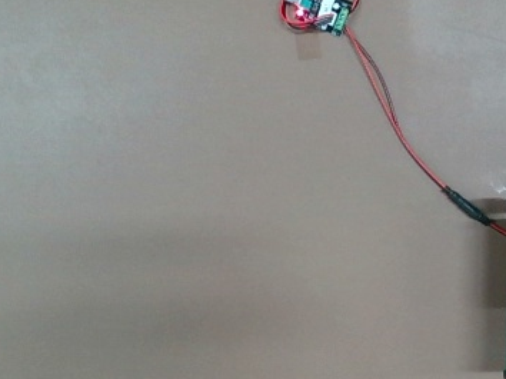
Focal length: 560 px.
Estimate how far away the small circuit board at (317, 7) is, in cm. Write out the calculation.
True size ~ 5.0 cm
Edges: (299, 0), (346, 20)
Size in the image = sqrt((346 - 299)**2 + (20 - 0)**2) = 51 px
Distance from the camera = focal length * true size / size in the image = 560 * 5.0 / 51 = 54.9 cm
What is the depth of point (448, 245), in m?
0.584
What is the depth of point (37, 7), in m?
0.561
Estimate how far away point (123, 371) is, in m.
0.622
